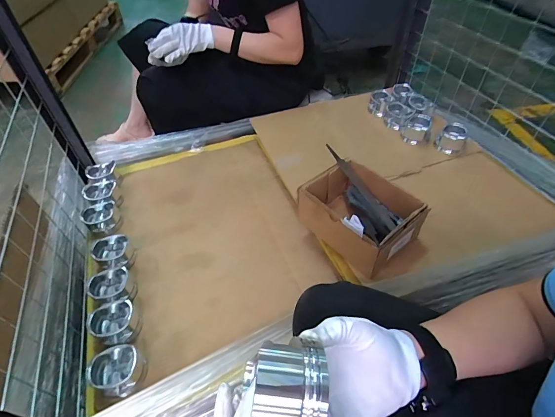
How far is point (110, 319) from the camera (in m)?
0.57
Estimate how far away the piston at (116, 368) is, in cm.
54.5
